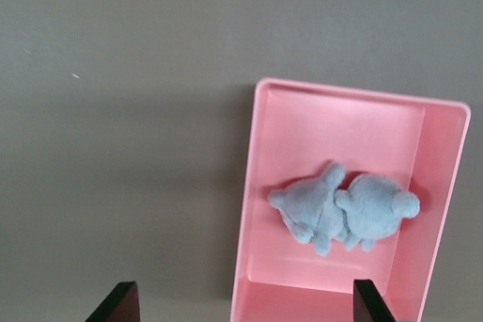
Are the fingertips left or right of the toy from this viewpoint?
left
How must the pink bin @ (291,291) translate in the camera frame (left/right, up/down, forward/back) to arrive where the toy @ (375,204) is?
3.9 in right / 5.7 in up / 3.7 in back
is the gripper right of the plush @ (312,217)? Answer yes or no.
no
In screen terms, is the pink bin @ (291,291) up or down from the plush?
down
